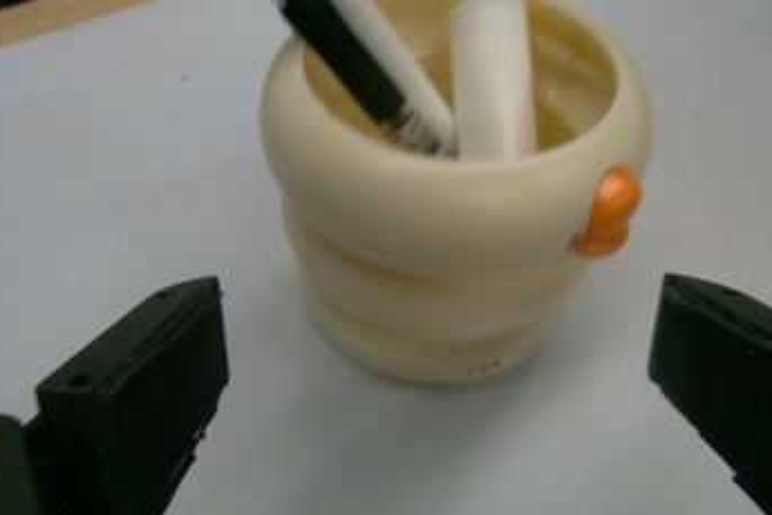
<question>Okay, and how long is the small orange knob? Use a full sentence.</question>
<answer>End to end, the small orange knob spans about 2.0 cm.</answer>
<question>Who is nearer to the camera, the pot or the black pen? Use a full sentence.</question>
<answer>Between the pot and the black pen, the one more in the foreground is the pot.</answer>
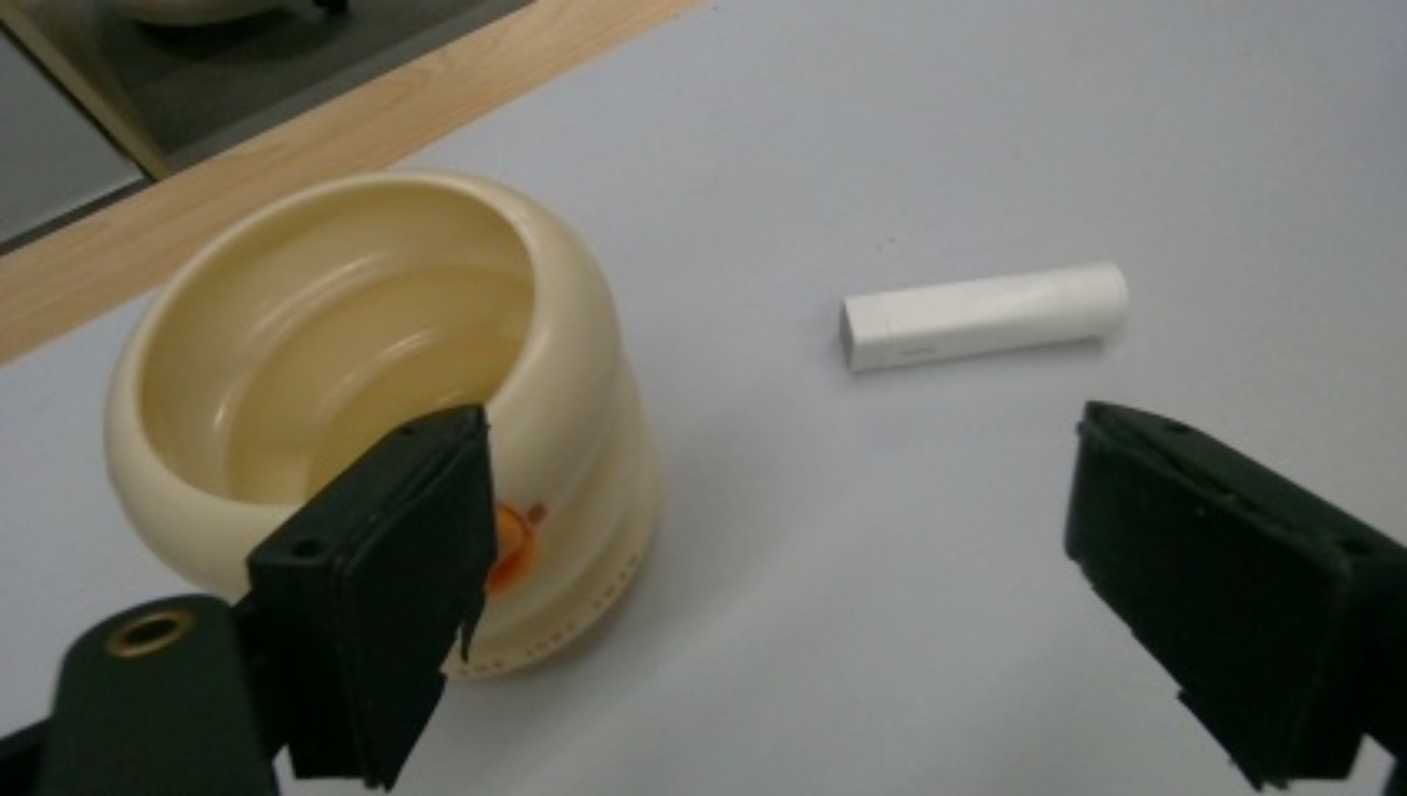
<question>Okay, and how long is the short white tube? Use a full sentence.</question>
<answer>End to end, the short white tube spans about 9.2 cm.</answer>
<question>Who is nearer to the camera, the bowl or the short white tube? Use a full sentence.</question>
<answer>Between the bowl and the short white tube, the one more in the foreground is the bowl.</answer>
